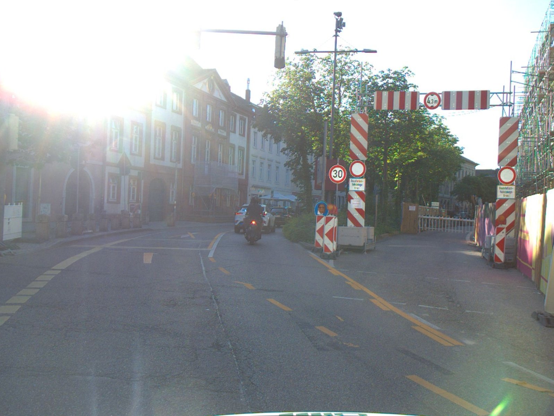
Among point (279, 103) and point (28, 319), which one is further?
point (279, 103)

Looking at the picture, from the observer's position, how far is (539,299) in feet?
31.7

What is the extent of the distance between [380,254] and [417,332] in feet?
36.1

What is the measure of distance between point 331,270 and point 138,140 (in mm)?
31356

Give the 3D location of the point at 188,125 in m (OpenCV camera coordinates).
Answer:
(-7.42, -6.60, 47.28)

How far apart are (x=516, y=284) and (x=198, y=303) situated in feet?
23.3

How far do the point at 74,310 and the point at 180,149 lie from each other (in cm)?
4006

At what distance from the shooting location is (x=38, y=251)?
14620 mm

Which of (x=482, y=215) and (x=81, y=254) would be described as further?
(x=482, y=215)

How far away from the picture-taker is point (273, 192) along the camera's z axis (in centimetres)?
5862

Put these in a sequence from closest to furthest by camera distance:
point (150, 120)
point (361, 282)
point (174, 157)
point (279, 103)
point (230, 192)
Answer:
1. point (361, 282)
2. point (279, 103)
3. point (150, 120)
4. point (174, 157)
5. point (230, 192)

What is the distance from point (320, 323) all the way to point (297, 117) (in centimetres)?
2750

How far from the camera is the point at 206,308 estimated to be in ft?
25.2

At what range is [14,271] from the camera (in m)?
10.8

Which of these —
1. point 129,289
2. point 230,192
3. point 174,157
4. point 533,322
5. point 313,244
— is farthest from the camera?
point 230,192

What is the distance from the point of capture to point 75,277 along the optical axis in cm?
1021

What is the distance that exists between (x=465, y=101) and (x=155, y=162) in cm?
2887

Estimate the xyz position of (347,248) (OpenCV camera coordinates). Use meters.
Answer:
(2.46, 1.36, 19.58)

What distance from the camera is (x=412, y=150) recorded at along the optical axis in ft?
139

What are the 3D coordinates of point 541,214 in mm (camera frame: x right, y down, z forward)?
(6070, 146, 12674)

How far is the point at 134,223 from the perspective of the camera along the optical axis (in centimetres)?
2912

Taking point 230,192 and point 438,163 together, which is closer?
point 230,192

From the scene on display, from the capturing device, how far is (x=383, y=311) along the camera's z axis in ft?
26.3
